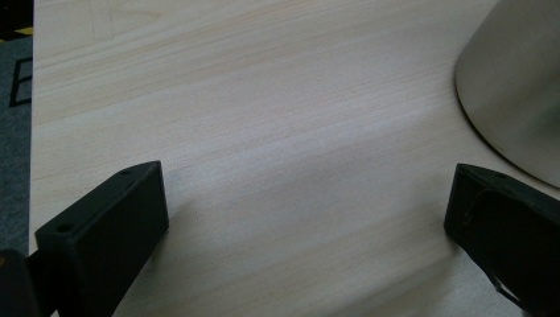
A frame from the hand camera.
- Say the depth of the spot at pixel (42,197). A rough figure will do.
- 10cm
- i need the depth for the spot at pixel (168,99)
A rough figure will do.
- 12cm
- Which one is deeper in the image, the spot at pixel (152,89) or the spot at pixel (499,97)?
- the spot at pixel (152,89)
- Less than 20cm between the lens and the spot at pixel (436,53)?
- yes
